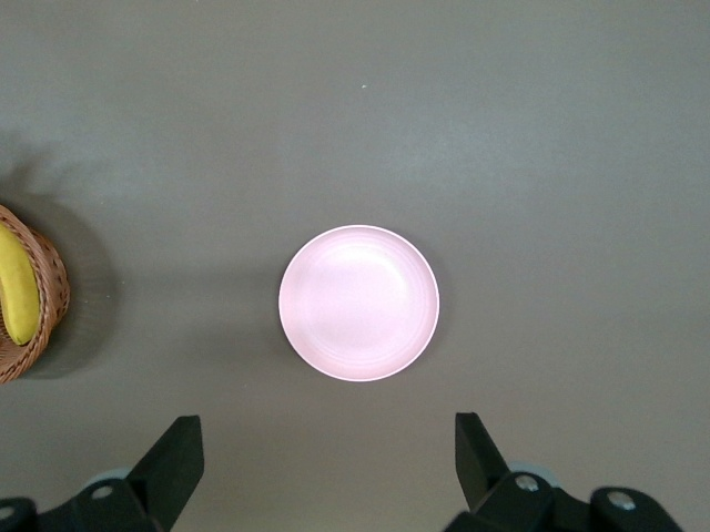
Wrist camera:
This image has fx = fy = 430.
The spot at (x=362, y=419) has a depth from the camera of 22.7 inches.
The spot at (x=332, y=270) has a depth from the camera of 21.2 inches.
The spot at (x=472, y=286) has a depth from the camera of 21.4 inches.
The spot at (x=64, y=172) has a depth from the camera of 21.4 inches.
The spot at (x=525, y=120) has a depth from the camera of 20.1 inches.
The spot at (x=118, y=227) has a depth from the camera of 21.7 inches.
